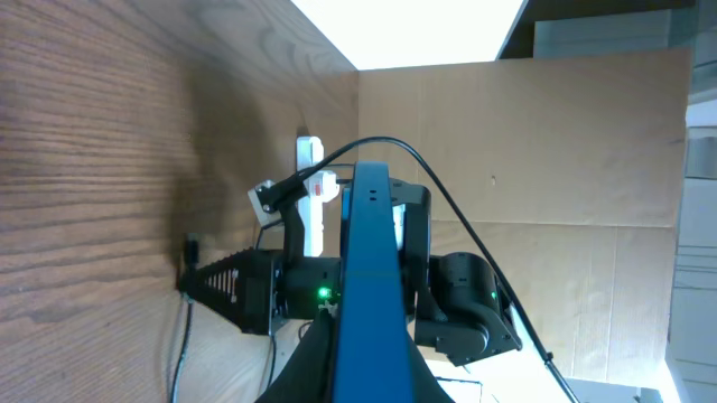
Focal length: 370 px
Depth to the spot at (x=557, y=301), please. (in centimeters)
I'd say 92.8 cm.
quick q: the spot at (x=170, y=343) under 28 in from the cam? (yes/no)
Yes.
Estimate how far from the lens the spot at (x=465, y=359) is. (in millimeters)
I'd estimate 278 mm.
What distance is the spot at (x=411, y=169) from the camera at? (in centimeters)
98.4 cm.
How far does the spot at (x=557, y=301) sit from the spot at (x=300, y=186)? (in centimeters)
The distance is about 85.5 cm.
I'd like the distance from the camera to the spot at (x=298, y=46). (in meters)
It's 0.601 m away.
